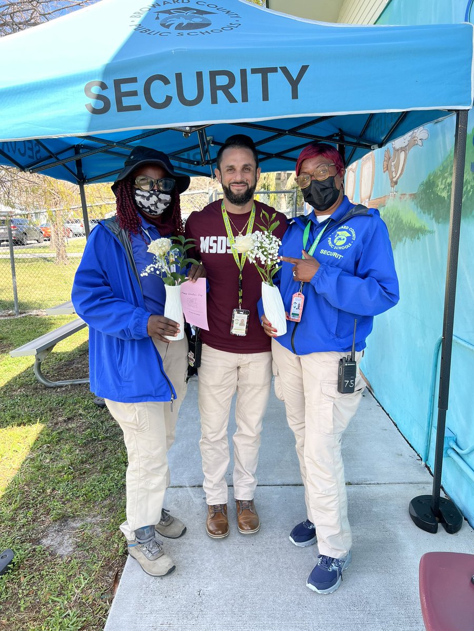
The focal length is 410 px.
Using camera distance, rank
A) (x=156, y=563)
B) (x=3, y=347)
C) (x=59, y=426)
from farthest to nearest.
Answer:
(x=3, y=347)
(x=59, y=426)
(x=156, y=563)

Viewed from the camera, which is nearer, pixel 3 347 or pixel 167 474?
pixel 167 474

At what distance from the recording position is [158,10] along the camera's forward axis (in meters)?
2.27

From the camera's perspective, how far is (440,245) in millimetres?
2941

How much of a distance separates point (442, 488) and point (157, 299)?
7.96ft

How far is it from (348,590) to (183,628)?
88cm

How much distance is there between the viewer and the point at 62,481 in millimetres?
3299

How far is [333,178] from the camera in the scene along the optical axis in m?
2.14

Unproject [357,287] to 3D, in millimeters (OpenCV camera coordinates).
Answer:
(564, -129, 1924)

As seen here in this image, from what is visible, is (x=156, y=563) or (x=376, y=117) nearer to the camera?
(x=156, y=563)

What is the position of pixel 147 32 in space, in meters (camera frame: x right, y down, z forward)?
(-0.45, -1.41, 2.05)

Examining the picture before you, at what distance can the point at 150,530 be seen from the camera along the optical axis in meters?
2.43

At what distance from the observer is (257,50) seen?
183 centimetres

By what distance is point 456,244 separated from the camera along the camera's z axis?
2.31 metres

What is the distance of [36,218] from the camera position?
52.4 feet

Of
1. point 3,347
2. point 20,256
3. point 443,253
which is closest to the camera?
point 443,253

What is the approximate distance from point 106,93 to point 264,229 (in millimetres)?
975

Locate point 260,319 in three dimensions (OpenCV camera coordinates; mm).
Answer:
(142, 24, 2498)

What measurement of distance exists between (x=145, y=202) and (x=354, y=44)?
4.13ft

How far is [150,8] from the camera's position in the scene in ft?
7.53

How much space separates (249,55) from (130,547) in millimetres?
2704

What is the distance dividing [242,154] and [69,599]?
2.68 m

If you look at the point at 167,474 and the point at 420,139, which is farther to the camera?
the point at 420,139
